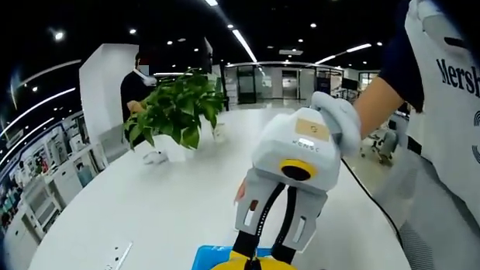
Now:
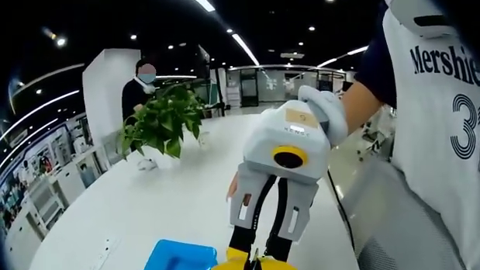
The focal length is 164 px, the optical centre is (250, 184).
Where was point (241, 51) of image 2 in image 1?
[240, 47]
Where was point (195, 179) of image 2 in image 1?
[218, 171]
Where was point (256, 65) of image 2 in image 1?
[253, 62]
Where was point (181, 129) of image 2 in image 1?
[199, 117]
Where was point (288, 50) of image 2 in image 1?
[287, 46]
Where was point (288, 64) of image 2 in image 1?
[286, 61]
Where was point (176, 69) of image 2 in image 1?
[173, 66]
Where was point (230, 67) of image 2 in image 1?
[227, 64]
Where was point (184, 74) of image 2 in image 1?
[180, 72]
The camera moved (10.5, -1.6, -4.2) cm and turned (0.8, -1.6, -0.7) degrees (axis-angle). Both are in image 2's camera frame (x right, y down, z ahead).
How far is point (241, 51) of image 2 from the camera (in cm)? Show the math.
In image 1: (240, 47)
Lens distortion: too large to triangulate
Depth ≈ 410.7 cm
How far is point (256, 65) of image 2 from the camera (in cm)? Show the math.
In image 1: (253, 62)
Lens distortion: too large to triangulate
Depth ≈ 513.1 cm
